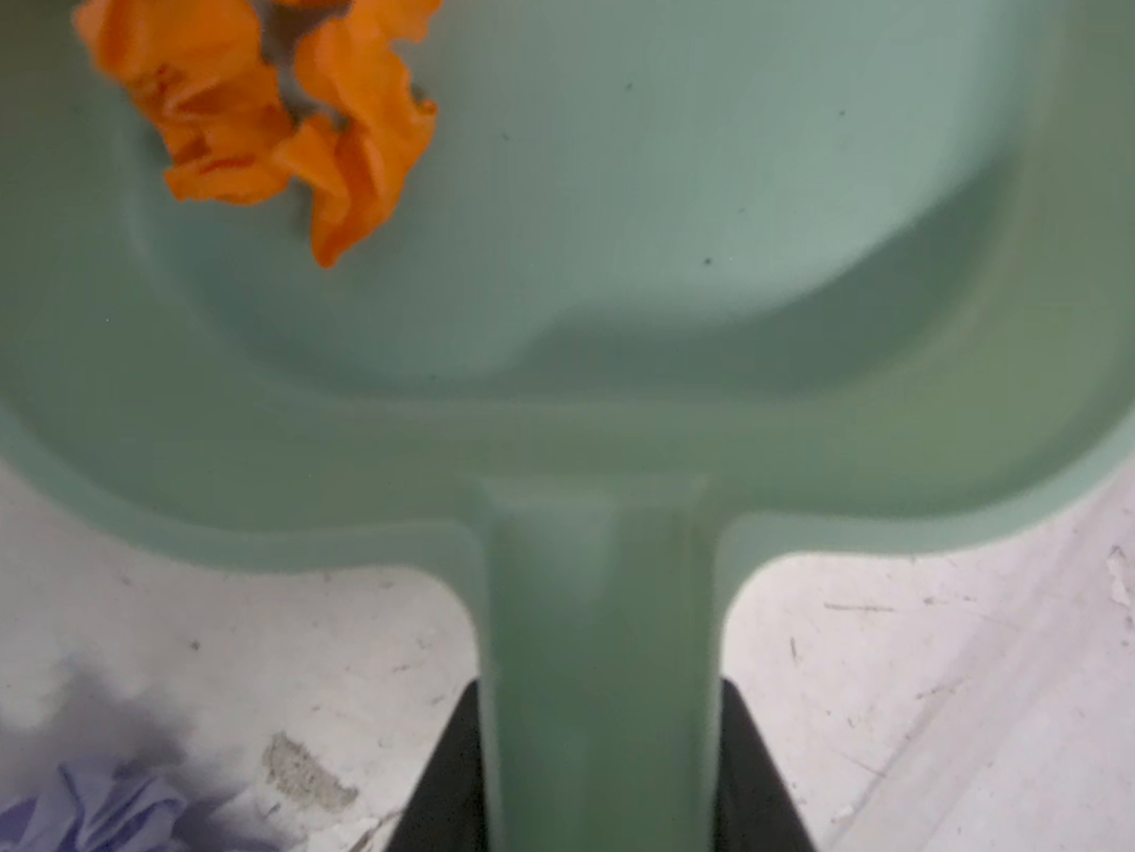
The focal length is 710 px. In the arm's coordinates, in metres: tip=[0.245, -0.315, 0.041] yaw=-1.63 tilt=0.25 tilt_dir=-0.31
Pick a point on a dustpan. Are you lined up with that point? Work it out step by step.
Dustpan: pixel (704, 193)
Where the gripper would land: (598, 731)
Error right in the picture ≈ 0.016 m
Error up in the picture ≈ 0.065 m
Picture right, in the arm's axes = (cos(yaw), sin(yaw)) = (cos(-1.63), sin(-1.63)) = (-0.059, -0.998)
Picture up, in the arm's axes = (-sin(yaw), cos(yaw)) = (0.998, -0.059)
Move = error right × picture right + error up × picture up = 0.016 × (-0.059, -0.998) + 0.065 × (0.998, -0.059) = (0.064, -0.020) m
Target = tip + move = (0.245, -0.315) + (0.064, -0.020) = (0.309, -0.335) m
Length of the move = √(0.064² + (-0.020)²) = 0.067 m
Lined up (within 0.02 m)? 0.067 ≥ 0.02, so no
